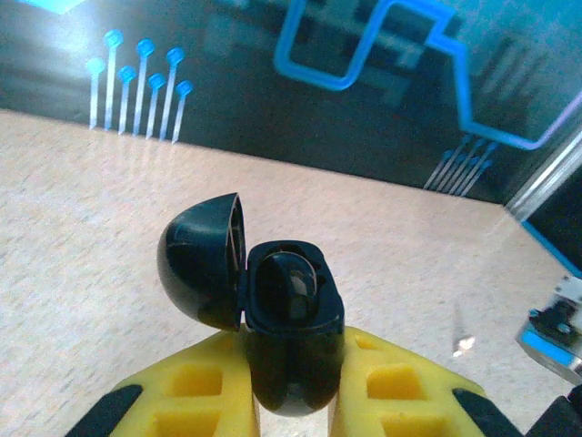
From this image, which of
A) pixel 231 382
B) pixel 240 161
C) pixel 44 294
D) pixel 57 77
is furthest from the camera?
pixel 240 161

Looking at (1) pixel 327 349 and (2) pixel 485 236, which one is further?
(2) pixel 485 236

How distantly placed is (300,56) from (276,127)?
0.112 meters

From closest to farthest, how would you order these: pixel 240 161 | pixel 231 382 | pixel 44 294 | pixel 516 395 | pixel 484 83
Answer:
pixel 231 382, pixel 44 294, pixel 516 395, pixel 240 161, pixel 484 83

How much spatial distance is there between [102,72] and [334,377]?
1.675 ft

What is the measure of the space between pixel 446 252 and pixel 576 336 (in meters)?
0.362

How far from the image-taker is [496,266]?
59.6 centimetres

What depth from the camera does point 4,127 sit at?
42.8 cm

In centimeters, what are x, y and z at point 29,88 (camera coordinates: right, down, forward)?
(-33.3, -16.4, 44.6)

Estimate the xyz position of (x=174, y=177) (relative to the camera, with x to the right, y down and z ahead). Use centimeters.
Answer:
(-15.5, -5.4, 47.1)

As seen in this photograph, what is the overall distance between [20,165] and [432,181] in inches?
26.92

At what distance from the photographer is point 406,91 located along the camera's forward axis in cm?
57.9

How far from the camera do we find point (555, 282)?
626 mm

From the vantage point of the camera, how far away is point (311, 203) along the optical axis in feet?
1.774

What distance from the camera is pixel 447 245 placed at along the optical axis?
592 millimetres

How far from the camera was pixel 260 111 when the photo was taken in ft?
1.773

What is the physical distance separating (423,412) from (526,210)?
0.925 metres

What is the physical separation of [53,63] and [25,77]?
0.134 feet

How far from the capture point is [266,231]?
454mm

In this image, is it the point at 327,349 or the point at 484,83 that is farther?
the point at 484,83

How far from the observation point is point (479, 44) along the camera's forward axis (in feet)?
1.817

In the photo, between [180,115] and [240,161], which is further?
[240,161]

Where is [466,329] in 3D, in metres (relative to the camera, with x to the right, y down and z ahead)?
(0.222, 0.141, 0.445)
